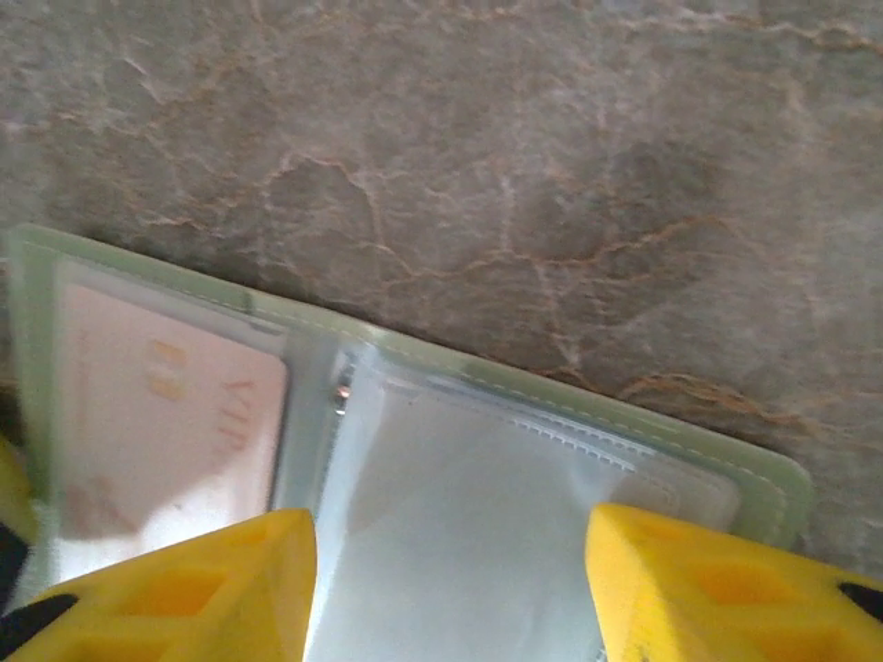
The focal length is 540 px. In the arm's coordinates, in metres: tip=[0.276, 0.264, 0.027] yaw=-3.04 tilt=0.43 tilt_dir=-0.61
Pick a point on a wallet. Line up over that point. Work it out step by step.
Wallet: at (195, 403)
Spot straight below the gripper: (468, 499)
Gap right in the picture: about -0.054 m
Gap up in the picture: about 0.017 m
Picture right, in the arm's axes = (cos(yaw), sin(yaw)) = (cos(-3.04), sin(-3.04)) = (-0.995, -0.101)
Picture up, in the arm's axes = (-sin(yaw), cos(yaw)) = (0.101, -0.995)
Move = gap right * picture right + gap up * picture up = -0.054 * (-0.995, -0.101) + 0.017 * (0.101, -0.995) = (0.055, -0.011) m
Target = tip + move = (0.276, 0.264) + (0.055, -0.011) = (0.331, 0.253) m
Length of the move = sqrt(0.055^2 + (-0.011)^2) = 0.056 m
Lined up before the move (within 0.02 m)? 0.056 >= 0.02, so no
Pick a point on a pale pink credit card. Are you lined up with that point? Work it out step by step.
Pale pink credit card: at (170, 419)
Spot straight below the gripper: (468, 499)
Gap right in the picture: about -0.060 m
Gap up in the picture: about 0.012 m
Picture right, in the arm's axes = (cos(yaw), sin(yaw)) = (cos(-3.04), sin(-3.04)) = (-0.995, -0.101)
Picture up, in the arm's axes = (-sin(yaw), cos(yaw)) = (0.101, -0.995)
Move = gap right * picture right + gap up * picture up = -0.060 * (-0.995, -0.101) + 0.012 * (0.101, -0.995) = (0.061, -0.006) m
Target = tip + move = (0.276, 0.264) + (0.061, -0.006) = (0.337, 0.258) m
Length of the move = sqrt(0.061^2 + (-0.006)^2) = 0.061 m
Lined up (within 0.02 m)? 0.061 >= 0.02, so no
